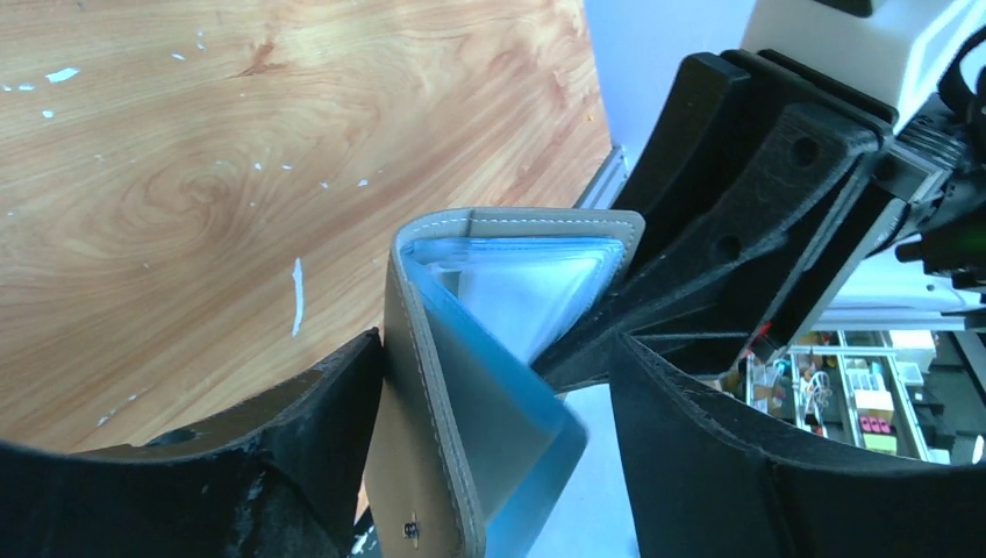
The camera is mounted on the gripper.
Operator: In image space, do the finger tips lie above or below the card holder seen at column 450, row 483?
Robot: above
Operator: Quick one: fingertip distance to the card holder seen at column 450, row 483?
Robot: 61 millimeters
